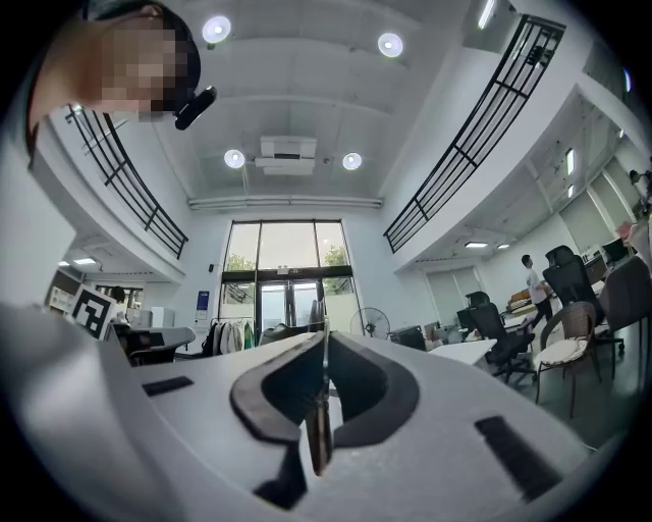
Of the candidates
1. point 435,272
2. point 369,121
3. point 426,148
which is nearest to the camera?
point 426,148

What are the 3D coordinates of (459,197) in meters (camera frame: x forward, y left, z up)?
(2.062, -2.292, 1.009)

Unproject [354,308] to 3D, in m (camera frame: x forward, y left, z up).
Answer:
(3.819, -0.683, -1.381)

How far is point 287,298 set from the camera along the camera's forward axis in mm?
3632

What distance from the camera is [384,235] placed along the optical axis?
15.169ft

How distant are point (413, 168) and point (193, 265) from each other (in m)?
6.230

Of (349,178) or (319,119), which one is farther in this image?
(349,178)

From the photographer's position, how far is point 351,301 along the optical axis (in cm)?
390.8

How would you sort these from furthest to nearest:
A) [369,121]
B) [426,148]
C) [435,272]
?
[435,272] > [369,121] > [426,148]

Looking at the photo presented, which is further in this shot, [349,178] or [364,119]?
[349,178]

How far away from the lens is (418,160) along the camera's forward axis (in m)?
3.052

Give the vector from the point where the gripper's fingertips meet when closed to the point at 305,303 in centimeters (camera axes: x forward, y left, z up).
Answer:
(354.5, 55.4, -113.2)

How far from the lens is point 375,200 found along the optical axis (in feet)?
15.702

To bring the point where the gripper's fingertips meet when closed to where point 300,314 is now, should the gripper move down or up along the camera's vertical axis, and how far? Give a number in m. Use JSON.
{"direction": "down", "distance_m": 1.369}

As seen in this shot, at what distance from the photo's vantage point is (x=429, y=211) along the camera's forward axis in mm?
2997

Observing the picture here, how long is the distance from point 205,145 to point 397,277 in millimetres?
6879

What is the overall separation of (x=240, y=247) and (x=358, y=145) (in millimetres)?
4703

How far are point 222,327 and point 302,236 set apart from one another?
3.218 metres

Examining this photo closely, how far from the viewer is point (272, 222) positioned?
184.04 inches

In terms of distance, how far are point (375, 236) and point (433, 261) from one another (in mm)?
2293

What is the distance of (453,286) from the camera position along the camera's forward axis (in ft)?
14.548

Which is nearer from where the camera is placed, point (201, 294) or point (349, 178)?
point (201, 294)

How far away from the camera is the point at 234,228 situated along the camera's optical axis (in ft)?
14.101

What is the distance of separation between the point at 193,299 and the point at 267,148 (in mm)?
4153

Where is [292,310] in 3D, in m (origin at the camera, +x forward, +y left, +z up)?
(3.513, 0.843, -1.330)

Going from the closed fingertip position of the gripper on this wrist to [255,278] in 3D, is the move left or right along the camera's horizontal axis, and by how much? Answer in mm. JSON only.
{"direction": "left", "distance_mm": 1826}

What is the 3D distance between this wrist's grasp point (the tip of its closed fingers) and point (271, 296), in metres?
3.858
